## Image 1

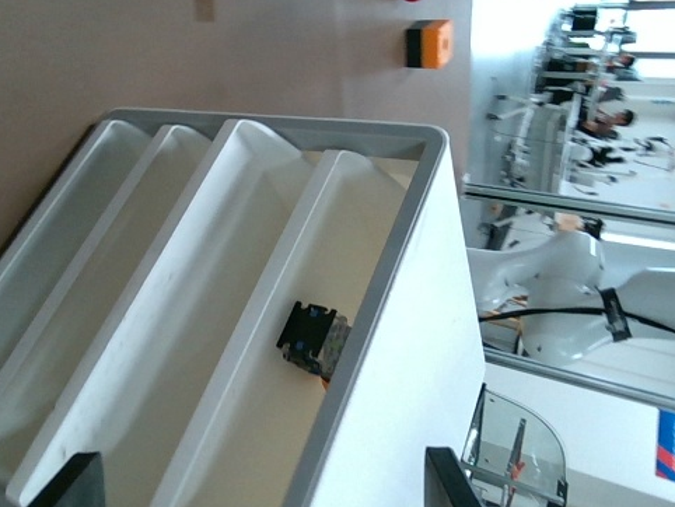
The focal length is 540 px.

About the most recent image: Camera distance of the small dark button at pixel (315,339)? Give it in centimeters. 31.8 cm
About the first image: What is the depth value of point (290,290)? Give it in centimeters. 32.0 cm
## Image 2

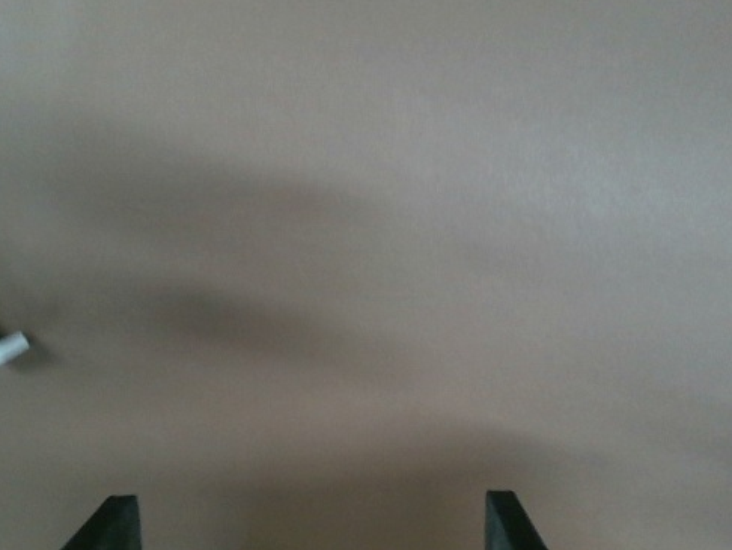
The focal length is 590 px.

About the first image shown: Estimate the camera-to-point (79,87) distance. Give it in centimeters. 41.1 cm
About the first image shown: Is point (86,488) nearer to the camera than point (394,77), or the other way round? Point (86,488)
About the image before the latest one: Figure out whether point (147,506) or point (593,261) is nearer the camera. Point (147,506)
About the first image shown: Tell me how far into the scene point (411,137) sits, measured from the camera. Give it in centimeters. 32.0 cm
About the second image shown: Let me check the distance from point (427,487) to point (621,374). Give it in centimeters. 13.5 cm
